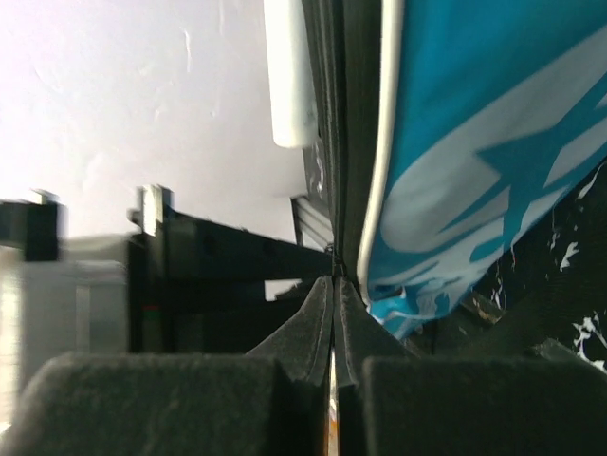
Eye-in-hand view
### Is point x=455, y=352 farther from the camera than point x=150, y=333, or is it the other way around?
Point x=455, y=352.

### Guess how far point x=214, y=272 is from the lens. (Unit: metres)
0.154 meters.

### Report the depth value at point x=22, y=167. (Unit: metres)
0.602 meters.

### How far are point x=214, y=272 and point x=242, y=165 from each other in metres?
0.587 meters.

